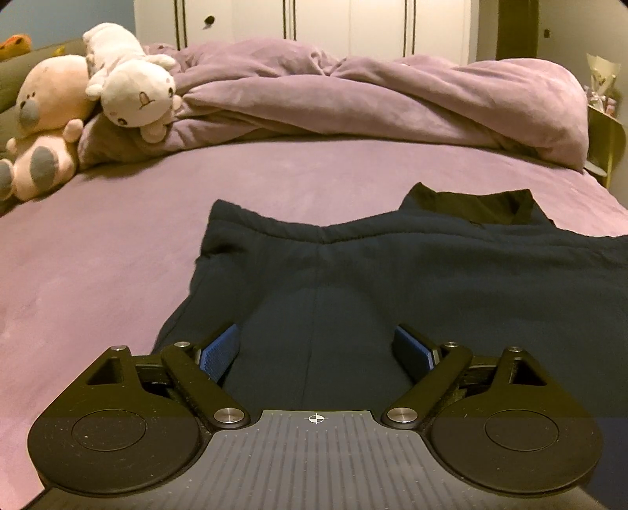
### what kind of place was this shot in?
It's a bedroom, looking across the top of a bed.

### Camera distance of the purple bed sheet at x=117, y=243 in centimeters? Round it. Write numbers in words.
thirty centimetres

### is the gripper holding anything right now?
No, its jaws are open with nothing gripped between them, though dark fabric lies just ahead.

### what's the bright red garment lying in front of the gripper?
It's not red, it's dark navy.

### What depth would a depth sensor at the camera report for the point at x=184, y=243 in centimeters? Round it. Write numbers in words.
thirty centimetres

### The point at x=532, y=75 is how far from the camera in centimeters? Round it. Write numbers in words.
forty-two centimetres

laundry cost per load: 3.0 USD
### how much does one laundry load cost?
One load costs 3.0 USD.

